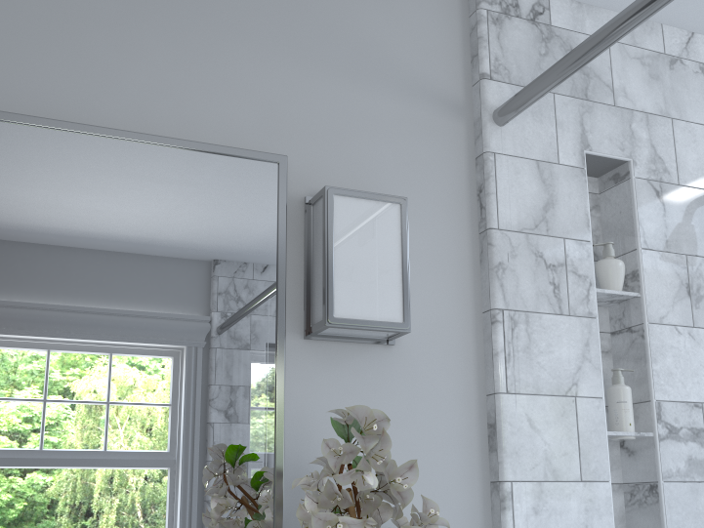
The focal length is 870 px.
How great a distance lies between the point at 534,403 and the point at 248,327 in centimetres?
365

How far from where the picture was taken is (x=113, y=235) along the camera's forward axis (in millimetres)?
1419

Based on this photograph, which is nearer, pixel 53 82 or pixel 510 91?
pixel 53 82

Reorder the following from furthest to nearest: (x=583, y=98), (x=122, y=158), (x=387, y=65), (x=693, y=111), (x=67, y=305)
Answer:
(x=583, y=98)
(x=693, y=111)
(x=387, y=65)
(x=122, y=158)
(x=67, y=305)

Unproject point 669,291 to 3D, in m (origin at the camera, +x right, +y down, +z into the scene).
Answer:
(1.78, 0.15, 4.83)

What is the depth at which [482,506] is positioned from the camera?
1578 millimetres

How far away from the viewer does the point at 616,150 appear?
5.39 metres

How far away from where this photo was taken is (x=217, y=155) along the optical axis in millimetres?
1527

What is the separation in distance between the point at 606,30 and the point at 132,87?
2.67 ft

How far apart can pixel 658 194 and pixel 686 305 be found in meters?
0.76

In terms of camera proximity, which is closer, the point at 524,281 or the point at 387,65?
the point at 387,65

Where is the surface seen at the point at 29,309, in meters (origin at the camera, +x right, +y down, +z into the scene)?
(-0.50, 0.07, 1.34)

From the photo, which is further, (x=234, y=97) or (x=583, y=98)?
(x=583, y=98)

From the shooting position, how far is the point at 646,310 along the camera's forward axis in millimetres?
4823

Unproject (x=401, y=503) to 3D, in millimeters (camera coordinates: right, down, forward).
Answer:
(66, 318, 1138)

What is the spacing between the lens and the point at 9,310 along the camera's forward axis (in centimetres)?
133

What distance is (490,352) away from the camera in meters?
1.64

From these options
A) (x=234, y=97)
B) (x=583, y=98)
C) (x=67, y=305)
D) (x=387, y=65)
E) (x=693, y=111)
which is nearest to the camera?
(x=67, y=305)

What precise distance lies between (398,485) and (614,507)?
359cm

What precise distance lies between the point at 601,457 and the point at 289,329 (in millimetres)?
3375

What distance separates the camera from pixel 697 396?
4432mm

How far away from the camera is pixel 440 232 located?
66.9 inches

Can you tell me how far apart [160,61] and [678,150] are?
14.2ft
